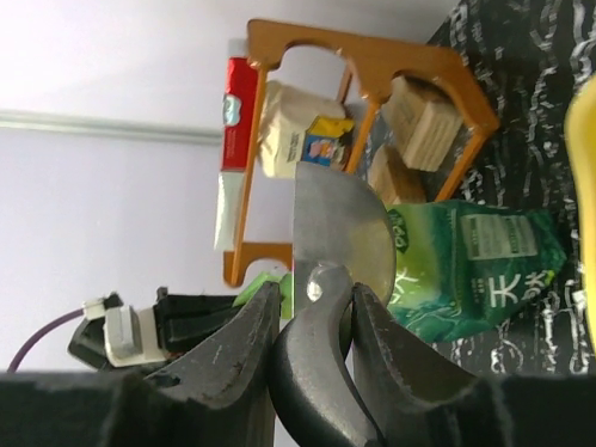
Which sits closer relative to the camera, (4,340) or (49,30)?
(49,30)

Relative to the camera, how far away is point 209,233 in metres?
1.102

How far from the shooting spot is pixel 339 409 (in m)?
0.085

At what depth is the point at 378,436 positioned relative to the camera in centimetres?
7.7

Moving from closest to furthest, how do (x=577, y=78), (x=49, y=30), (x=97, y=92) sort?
(x=577, y=78), (x=49, y=30), (x=97, y=92)

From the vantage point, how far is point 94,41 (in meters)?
0.792

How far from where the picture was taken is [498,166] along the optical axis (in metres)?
0.572

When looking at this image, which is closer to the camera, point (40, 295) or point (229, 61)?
point (229, 61)

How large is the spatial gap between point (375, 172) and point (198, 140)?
1.673 feet

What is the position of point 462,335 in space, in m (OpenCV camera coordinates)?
(0.186, 0.126, 0.515)

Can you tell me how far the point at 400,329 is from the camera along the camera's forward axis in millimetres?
100

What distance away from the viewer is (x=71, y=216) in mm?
1050

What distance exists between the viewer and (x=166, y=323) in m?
0.485

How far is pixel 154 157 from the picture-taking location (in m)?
1.113

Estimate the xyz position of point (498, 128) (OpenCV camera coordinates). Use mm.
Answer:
(250, -118, 570)

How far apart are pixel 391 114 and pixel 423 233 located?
34.3 centimetres

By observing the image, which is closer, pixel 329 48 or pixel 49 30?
pixel 329 48

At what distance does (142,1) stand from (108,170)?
48.3 centimetres

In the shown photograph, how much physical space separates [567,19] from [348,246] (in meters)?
0.454

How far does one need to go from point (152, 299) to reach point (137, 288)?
3.9cm

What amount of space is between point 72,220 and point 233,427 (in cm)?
109.9

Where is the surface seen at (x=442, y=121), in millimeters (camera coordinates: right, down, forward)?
(193, -136, 617)

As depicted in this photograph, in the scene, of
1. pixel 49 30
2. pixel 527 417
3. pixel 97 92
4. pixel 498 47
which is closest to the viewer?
pixel 527 417
